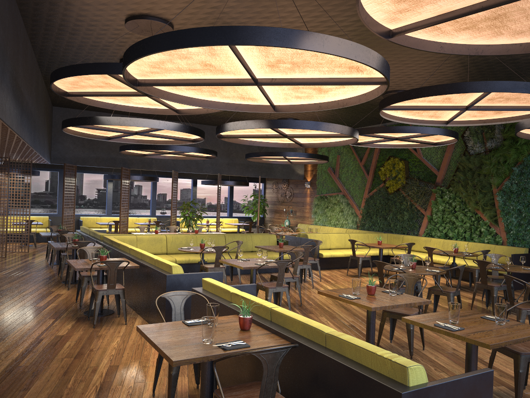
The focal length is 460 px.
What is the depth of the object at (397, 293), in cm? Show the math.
Endpoints: (381, 291), (403, 293)
True span: about 25.3 cm
Apparent span = sqrt((403 - 381)^2 + (293 - 291)^2) = 22 px
Distance = focal length * true span / apparent span = 460 * 25.3 / 22 = 529.0 cm
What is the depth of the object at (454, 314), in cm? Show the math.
Endpoints: (454, 302), (452, 324)
True span: about 19.8 cm
Apparent span = sqrt((454 - 452)^2 + (324 - 302)^2) = 22 px
Distance = focal length * true span / apparent span = 460 * 19.8 / 22 = 414.0 cm
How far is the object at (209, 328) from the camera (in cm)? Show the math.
Endpoints: (208, 316), (208, 344)
True span: about 20.2 cm
Apparent span = 344 - 316 = 28 px
Distance = focal length * true span / apparent span = 460 * 20.2 / 28 = 331.9 cm
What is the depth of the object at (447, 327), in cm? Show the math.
Endpoints: (434, 323), (461, 330)
True span: about 24.2 cm
Apparent span = sqrt((461 - 434)^2 + (330 - 323)^2) = 28 px
Distance = focal length * true span / apparent span = 460 * 24.2 / 28 = 397.6 cm
